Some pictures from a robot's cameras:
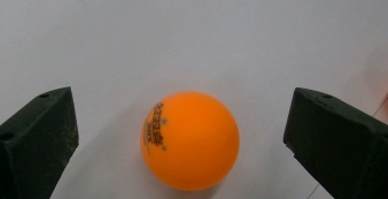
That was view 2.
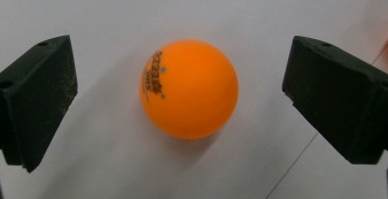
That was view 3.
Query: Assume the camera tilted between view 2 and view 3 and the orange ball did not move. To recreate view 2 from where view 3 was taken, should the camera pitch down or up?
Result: Up
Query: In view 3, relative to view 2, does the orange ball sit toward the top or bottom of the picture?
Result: Top
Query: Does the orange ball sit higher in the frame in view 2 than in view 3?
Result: No
